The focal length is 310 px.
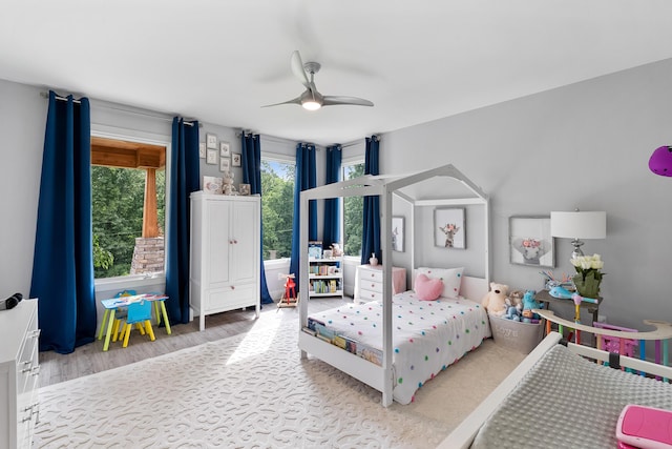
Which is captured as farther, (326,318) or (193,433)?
(326,318)

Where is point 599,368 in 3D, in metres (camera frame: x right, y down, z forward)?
(1.32, 0.72, 1.54)

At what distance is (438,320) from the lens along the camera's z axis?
9.51 ft

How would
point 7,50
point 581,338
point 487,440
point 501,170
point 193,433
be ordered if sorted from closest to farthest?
1. point 487,440
2. point 193,433
3. point 7,50
4. point 581,338
5. point 501,170

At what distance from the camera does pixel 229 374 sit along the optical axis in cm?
278

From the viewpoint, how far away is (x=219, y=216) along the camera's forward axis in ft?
13.1

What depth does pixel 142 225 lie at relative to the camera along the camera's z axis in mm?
4195

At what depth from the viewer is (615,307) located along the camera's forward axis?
2.87 m

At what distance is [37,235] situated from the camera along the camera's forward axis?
3.18 meters

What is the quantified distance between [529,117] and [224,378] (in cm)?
410

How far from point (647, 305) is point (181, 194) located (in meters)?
5.14

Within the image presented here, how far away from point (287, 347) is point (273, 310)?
4.40 feet

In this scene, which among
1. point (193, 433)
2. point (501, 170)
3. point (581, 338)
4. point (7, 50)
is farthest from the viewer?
point (501, 170)

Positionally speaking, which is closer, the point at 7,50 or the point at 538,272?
the point at 7,50

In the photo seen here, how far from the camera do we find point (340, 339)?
266cm

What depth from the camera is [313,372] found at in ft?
9.20

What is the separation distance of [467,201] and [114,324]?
444cm

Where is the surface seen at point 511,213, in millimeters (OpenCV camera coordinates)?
(2045, -122, 3561)

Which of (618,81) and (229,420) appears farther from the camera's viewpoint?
(618,81)

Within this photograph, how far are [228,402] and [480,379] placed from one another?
2124 mm

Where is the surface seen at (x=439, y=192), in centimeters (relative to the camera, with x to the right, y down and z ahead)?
(142, -43, 422)

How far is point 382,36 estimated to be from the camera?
2.30m

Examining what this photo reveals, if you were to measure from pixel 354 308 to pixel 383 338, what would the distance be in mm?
1014
